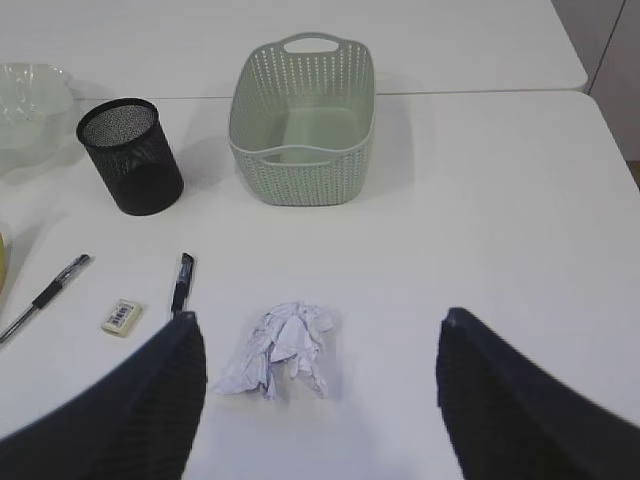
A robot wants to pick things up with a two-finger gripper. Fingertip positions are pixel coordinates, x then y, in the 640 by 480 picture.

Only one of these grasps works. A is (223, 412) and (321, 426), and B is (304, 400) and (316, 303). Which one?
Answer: B

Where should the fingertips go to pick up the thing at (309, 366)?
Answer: [[237, 352], [334, 352]]

